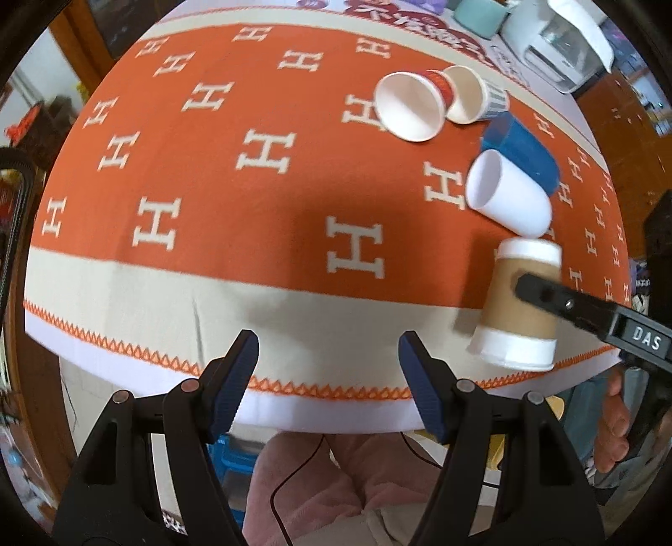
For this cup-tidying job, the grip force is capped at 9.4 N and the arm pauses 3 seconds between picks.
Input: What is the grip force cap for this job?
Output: The grip force is capped at 9.4 N.
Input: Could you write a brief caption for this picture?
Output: A two-jawed gripper reaches toward a patterned tablecloth with several cups gathered on its right side.
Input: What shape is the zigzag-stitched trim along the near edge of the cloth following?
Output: It follows a gentle curve that bows toward the camera.
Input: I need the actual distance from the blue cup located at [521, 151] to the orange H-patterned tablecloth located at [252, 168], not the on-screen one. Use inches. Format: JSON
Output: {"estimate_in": 10.9}
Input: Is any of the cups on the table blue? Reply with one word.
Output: Yes
